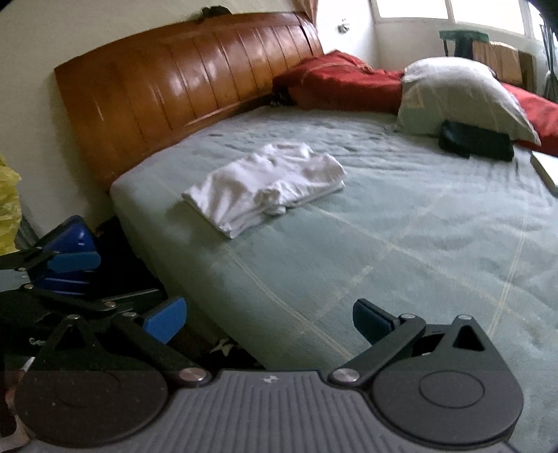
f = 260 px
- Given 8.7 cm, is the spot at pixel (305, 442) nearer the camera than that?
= yes
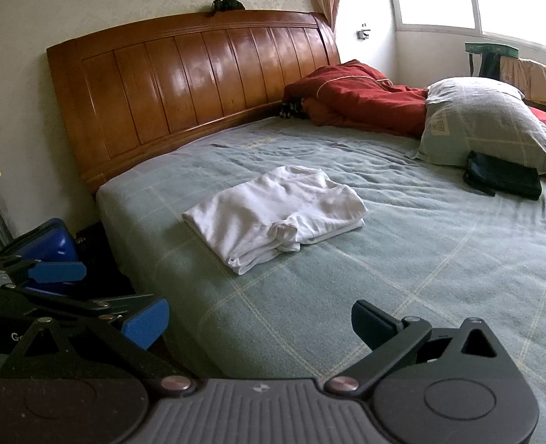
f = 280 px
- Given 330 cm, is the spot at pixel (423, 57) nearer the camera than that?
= yes
